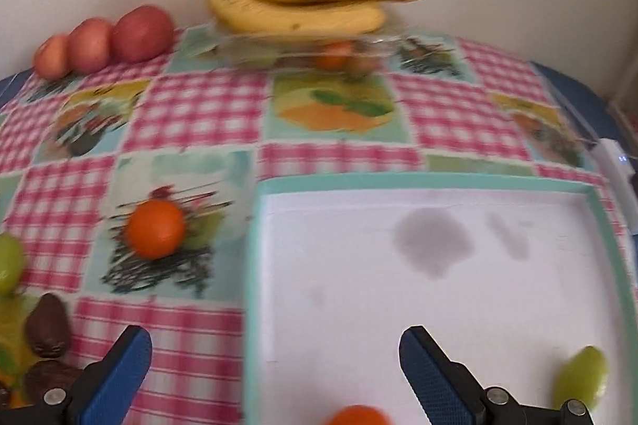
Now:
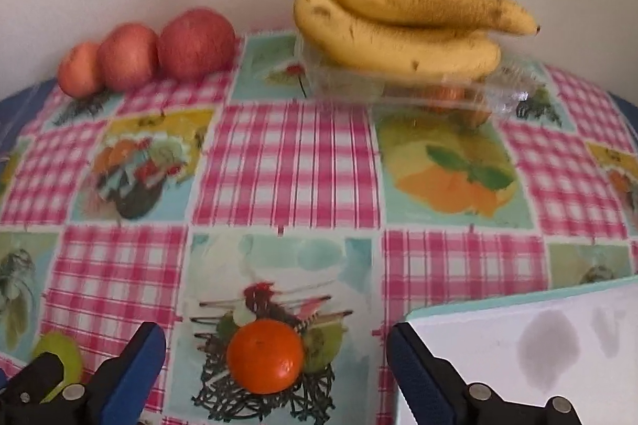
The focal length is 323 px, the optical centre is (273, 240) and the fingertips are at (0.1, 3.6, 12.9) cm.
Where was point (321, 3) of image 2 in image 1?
out of view
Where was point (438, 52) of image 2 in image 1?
[317, 15]
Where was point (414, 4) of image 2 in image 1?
out of view
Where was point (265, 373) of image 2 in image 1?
[148, 238]
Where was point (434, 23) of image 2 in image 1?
out of view
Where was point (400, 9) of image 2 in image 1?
out of view
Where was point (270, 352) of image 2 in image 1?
[153, 222]
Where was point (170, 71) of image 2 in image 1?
[123, 56]
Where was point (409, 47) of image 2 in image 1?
[293, 14]
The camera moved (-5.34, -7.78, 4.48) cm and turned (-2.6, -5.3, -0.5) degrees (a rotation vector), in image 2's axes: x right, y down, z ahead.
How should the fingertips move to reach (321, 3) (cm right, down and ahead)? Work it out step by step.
Match in image 1: out of view, so can't triangulate
Depth by eye: about 17.5 cm
Right of the camera: about 3.3 cm
Down from the camera: about -16.1 cm
From the fingertips = (right, down, depth) - fingertips = (3.3, -16.1, 17.5) - (0.1, 3.6, 12.9) = (3.2, -19.7, 4.6) cm
Would the fingertips close on that exact spot? no
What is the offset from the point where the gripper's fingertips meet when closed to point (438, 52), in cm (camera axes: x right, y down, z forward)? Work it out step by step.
Match in image 1: (317, 15)
Lens distortion: too large to triangulate
Depth by eye: about 17.4 cm
Right of the camera: about 11.5 cm
Down from the camera: about -13.0 cm
From the fingertips = (right, down, depth) - fingertips = (11.5, -13.0, 17.4) - (0.1, 3.6, 12.9) = (11.4, -16.6, 4.5) cm
Would the fingertips close on that exact spot? no
